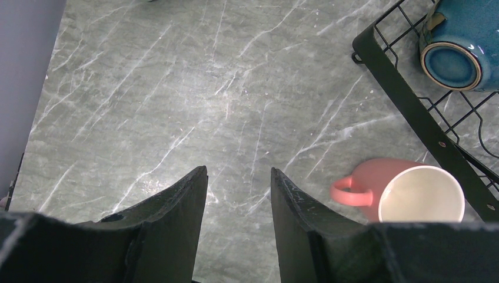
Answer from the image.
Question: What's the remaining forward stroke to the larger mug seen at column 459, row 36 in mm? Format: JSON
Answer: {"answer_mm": 142}

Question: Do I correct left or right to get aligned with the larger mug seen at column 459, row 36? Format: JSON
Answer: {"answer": "right"}

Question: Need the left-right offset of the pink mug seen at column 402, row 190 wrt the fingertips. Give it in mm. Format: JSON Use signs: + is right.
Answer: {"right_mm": 200}

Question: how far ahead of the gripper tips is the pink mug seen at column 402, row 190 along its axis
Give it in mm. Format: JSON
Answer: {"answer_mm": 76}

